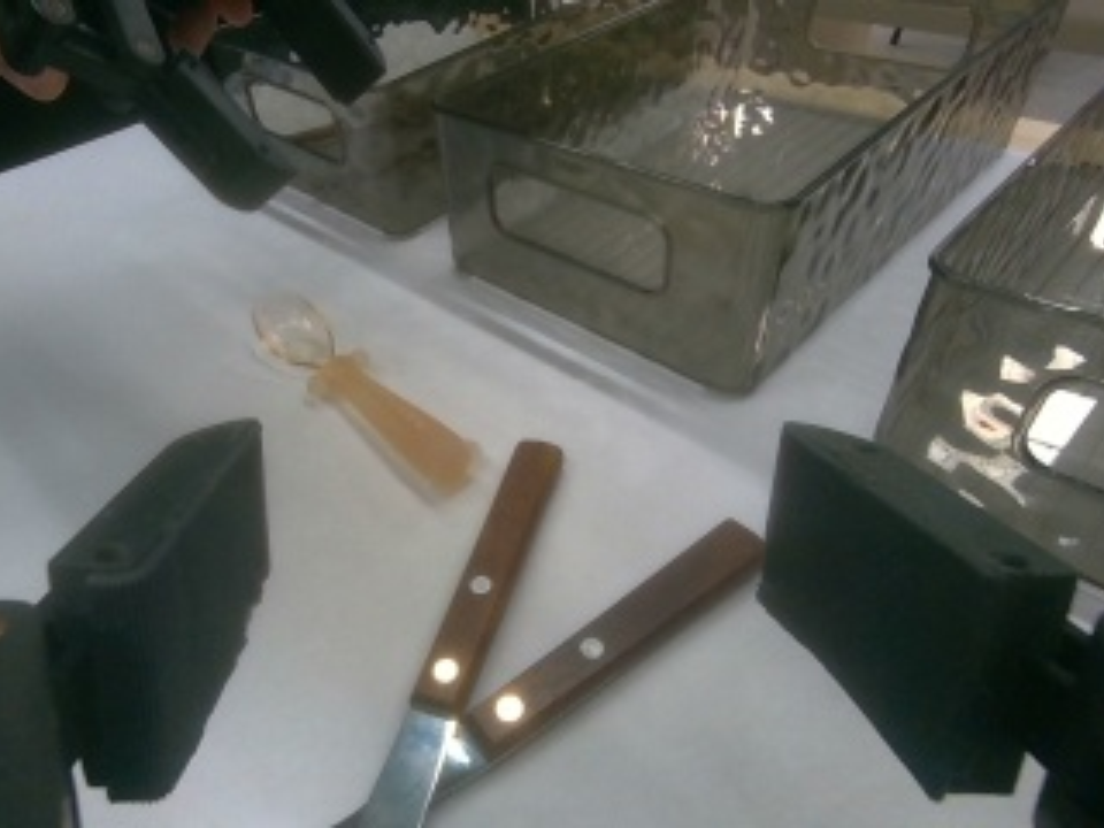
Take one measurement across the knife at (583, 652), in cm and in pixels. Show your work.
Real size: about 1.4 cm
Edge pixels: (570, 635), (605, 682)
Size in the image = sqrt((605 - 570)^2 + (682 - 635)^2) = 59 px
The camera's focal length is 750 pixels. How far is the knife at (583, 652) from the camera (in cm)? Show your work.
Distance = focal length * real size / size in the image = 750 * 1.4 / 59 = 17.8 cm
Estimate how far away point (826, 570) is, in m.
0.09
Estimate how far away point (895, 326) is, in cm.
28.9
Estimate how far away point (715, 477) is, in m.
0.24
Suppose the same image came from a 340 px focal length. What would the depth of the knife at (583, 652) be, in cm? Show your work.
Distance = focal length * real size / size in the image = 340 * 1.4 / 59 = 8.1 cm
